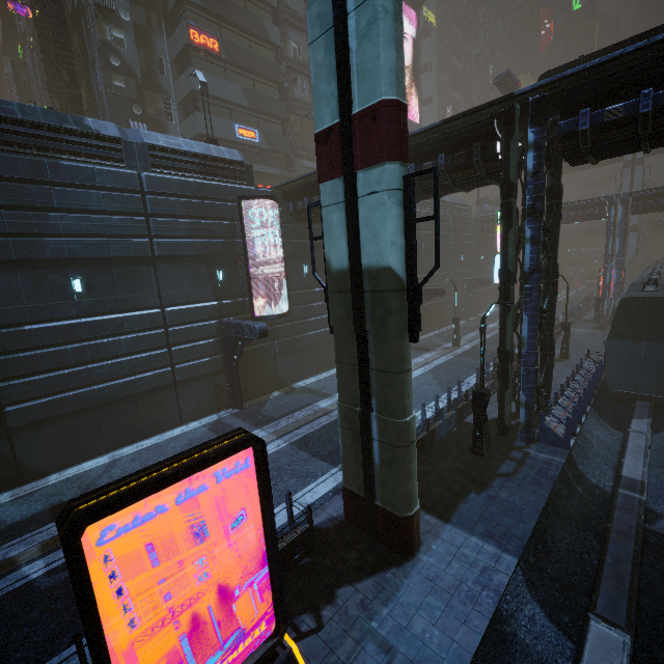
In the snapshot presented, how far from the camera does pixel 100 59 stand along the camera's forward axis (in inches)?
866

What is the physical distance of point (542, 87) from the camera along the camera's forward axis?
398 inches

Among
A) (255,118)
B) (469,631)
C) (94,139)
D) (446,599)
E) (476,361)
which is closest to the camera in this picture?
(469,631)

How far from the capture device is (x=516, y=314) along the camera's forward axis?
43.7ft

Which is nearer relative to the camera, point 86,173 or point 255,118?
point 86,173

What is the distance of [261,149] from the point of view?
97.4 ft

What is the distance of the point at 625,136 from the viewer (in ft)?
31.9

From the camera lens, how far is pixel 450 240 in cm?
3578

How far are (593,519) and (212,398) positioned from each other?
16503mm

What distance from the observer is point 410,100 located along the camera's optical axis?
5034 centimetres

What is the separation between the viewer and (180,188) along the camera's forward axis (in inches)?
616

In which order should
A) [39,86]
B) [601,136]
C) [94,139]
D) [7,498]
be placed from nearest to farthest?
[601,136], [7,498], [94,139], [39,86]

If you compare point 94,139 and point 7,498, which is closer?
point 7,498

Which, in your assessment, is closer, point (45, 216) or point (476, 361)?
point (45, 216)

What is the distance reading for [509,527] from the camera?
8898 mm

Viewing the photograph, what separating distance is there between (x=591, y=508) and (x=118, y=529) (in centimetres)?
1463

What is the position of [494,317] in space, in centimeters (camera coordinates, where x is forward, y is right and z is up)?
(3966, 1939, 167)

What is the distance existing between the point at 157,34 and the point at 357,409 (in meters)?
33.3

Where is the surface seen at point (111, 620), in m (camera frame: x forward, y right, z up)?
(7.23, -4.80, -6.29)

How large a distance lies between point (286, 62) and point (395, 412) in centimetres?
3722

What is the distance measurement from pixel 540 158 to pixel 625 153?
278 centimetres

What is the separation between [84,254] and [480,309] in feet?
139

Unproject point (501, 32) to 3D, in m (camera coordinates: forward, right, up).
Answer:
(78.31, 40.01, 70.60)
